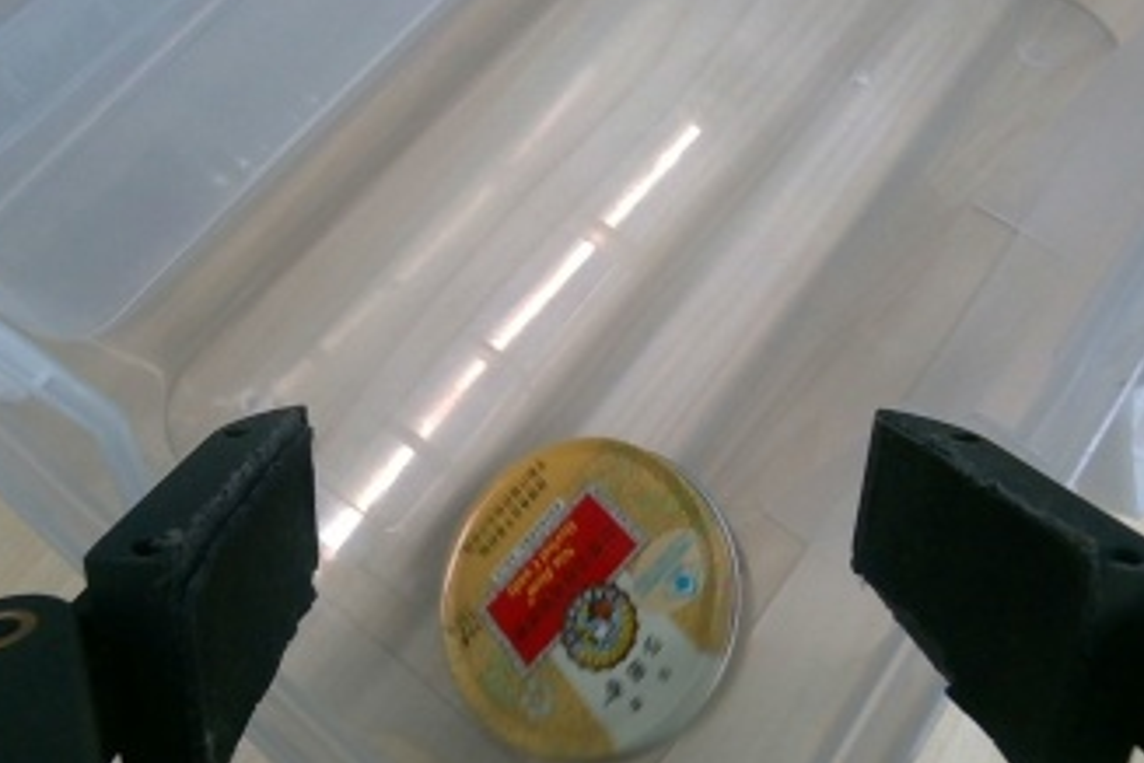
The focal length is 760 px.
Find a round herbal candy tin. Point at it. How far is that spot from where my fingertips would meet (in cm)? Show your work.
Where the fingertips would meet: at (586, 456), depth ≈ 11.4 cm
Round herbal candy tin: at (589, 586), depth ≈ 17.9 cm
Ahead = object depth - fingertip depth = 17.9 - 11.4 = 6.5 cm
Right of the fingertips ≈ 0.6 cm
Down from the fingertips ≈ 3.5 cm
Straight-line distance = √(ahead² + right² + down²) = √(6.5² + 0.6² + 3.5²) = 7.4 cm
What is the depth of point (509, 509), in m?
0.188
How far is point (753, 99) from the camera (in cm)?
25.1
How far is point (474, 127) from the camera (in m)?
0.252
